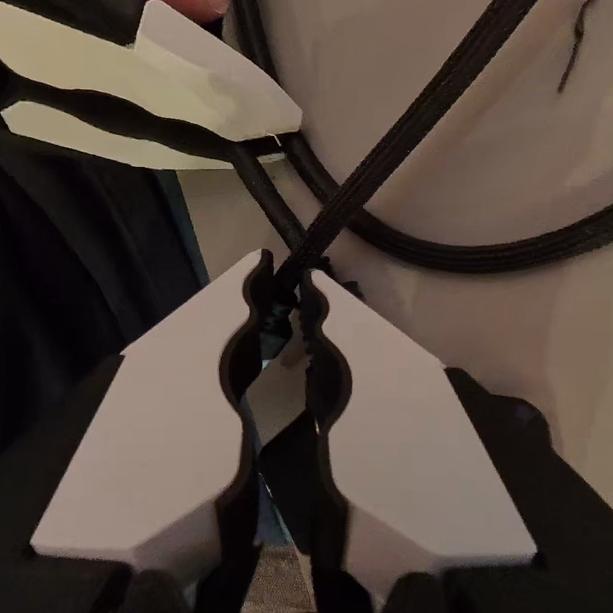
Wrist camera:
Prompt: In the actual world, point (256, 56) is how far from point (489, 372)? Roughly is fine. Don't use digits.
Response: Twelve centimetres.

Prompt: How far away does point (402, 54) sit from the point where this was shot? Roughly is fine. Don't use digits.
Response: Fifteen centimetres.

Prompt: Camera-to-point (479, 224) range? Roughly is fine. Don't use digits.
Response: Fourteen centimetres.

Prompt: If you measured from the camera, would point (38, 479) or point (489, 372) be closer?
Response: Point (38, 479).

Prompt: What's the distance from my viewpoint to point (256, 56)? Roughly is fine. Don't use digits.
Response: Seventeen centimetres.

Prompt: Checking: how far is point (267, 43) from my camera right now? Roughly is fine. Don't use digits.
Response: Seventeen centimetres.

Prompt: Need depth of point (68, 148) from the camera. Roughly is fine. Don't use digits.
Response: Eighteen centimetres.

